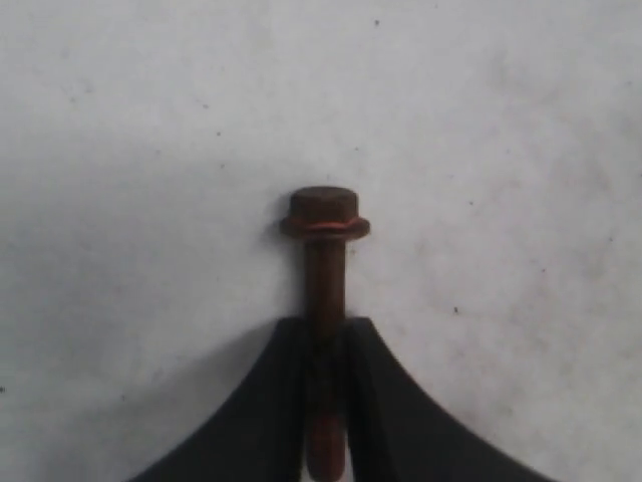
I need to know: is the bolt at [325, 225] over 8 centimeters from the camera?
yes
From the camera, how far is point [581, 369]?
approximately 14.5 centimeters
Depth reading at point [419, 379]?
approximately 13.3 centimeters
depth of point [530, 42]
approximately 12.5 centimeters
